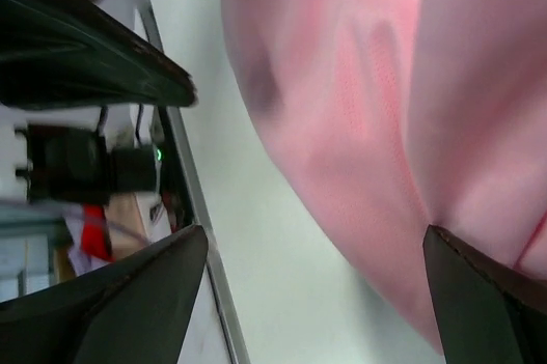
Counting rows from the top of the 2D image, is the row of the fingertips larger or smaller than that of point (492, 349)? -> smaller
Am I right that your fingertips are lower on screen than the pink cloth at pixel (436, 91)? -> yes
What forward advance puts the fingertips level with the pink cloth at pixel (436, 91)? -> 1.4cm
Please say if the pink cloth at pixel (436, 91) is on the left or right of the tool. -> right
